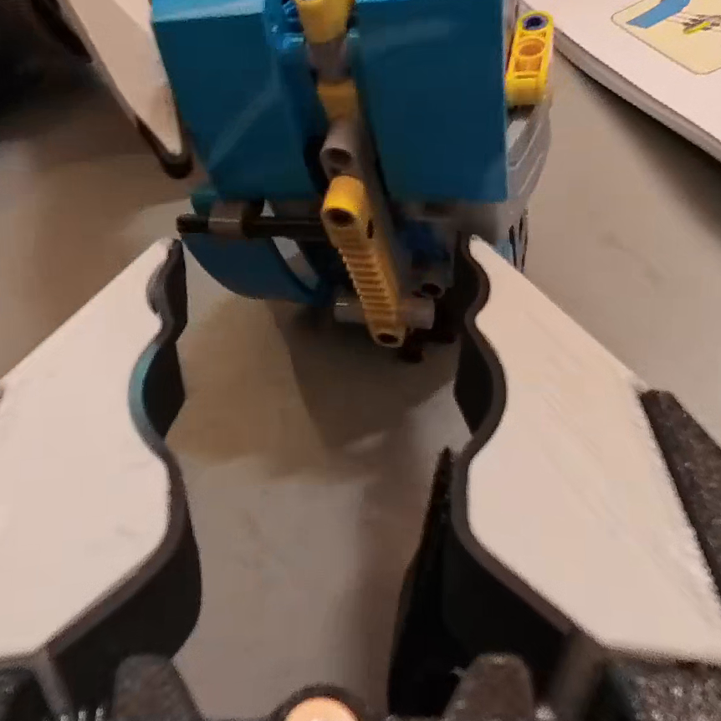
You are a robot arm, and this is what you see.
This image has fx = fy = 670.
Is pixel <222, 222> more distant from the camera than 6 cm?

Yes

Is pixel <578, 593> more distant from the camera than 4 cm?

Yes

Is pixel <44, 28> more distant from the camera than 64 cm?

No

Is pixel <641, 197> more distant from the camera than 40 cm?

No

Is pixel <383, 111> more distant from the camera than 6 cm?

Yes

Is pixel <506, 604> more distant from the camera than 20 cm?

No

